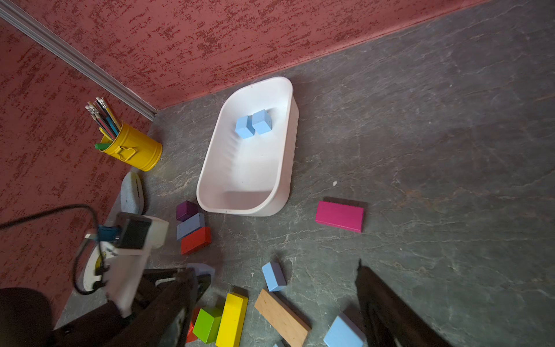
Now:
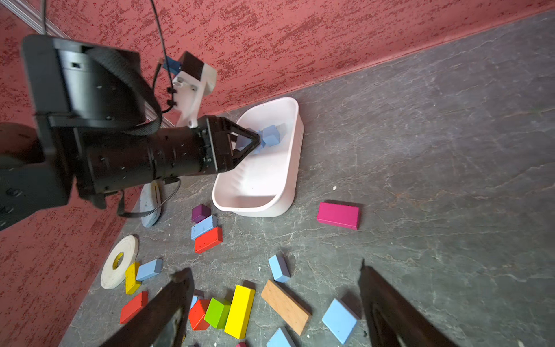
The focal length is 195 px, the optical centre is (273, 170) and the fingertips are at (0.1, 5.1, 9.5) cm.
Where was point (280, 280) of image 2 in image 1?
[275, 289]
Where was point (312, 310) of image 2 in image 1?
[311, 323]
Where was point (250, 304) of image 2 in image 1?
[243, 315]
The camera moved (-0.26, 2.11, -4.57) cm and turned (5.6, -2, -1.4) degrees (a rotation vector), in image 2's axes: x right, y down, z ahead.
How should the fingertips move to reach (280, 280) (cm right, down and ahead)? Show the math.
Match in image 1: (275, 289)
Lens distortion: small
Without the rotation = (275, 289) rotated by (-5.6, 2, 1.4) degrees = (279, 317)
Parallax in y = 317 - 280 = 37 px
Pixels from centre = 317 - 170 = 147 px
Depth = (focal length × move down - pixels from centre × move ahead) / parallax = (195 × 2.11 - 147 × (-4.57)) / 37 = (411.45 - (-671.79)) / 37 = 1083.24 / 37 = 29.3 cm
Right of the camera ≈ 1.0 cm
Down from the camera ≈ 15.5 cm
From the fingertips = (right, down, depth) - fingertips = (1.0, 15.5, 29.3) - (0.1, 5.1, 9.5) = (0.9, 10.4, 19.8) cm
Between the fingers? no
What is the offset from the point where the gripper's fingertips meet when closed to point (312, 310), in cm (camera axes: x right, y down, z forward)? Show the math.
Match in image 1: (311, 323)
Lens distortion: small
Without the rotation = (311, 323) rotated by (-5.6, 2, 1.4) degrees = (317, 359)
Parallax in y = 359 - 310 = 49 px
Pixels from centre = 359 - 170 = 189 px
Depth = (focal length × move down - pixels from centre × move ahead) / parallax = (195 × 2.11 - 189 × (-4.57)) / 49 = (411.45 - (-863.73)) / 49 = 1275.18 / 49 = 26.0 cm
Right of the camera ≈ 5.1 cm
Down from the camera ≈ 17.4 cm
From the fingertips = (right, down, depth) - fingertips = (5.1, 17.4, 26.0) - (0.1, 5.1, 9.5) = (5.0, 12.3, 16.5) cm
Between the fingers? no
